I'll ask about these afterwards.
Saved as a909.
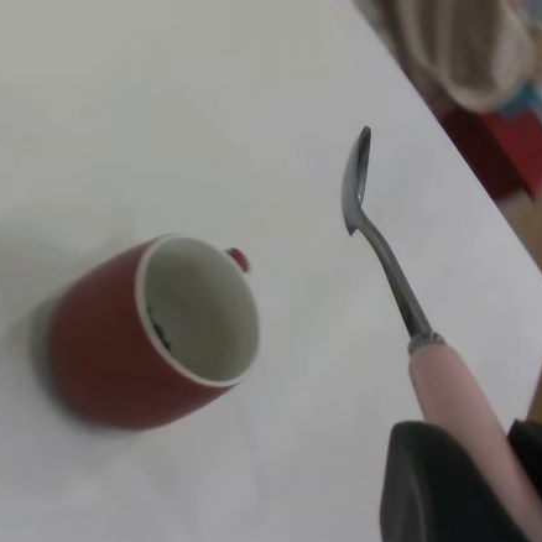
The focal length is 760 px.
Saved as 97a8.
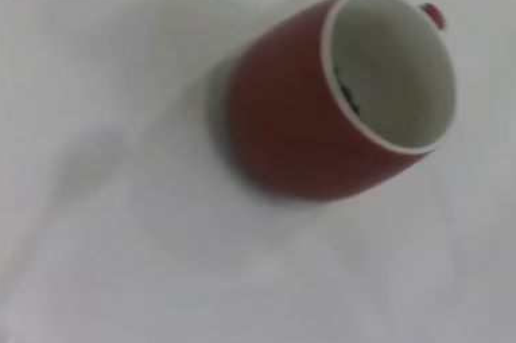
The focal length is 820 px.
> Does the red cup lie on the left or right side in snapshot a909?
Left.
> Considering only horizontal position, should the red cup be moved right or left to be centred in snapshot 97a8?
Left.
